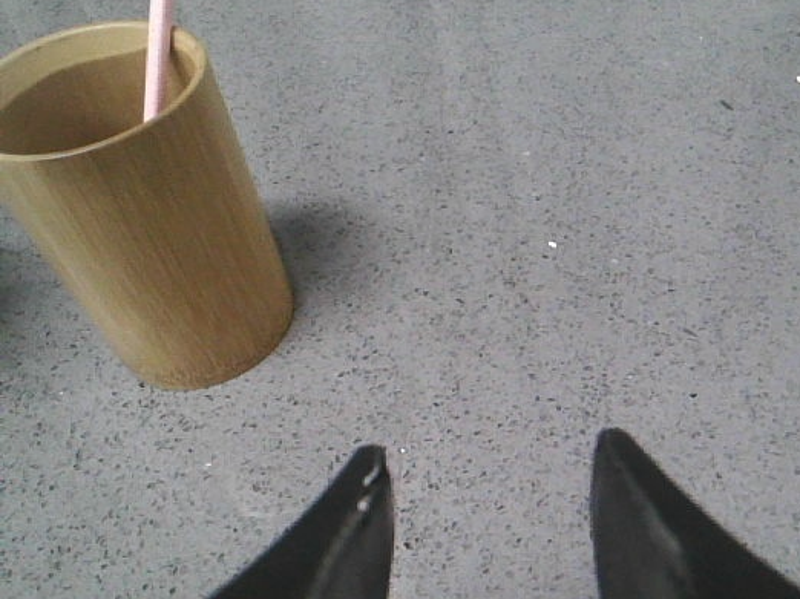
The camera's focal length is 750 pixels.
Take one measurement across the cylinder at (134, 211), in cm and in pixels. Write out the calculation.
Physical size ≈ 14.6 cm
Endpoints: (70, 31), (197, 387)
Apparent size = sqrt((197 - 70)^2 + (387 - 31)^2) = 378 px
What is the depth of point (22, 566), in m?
0.28
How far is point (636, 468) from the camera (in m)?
0.10
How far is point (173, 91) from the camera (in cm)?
29.1
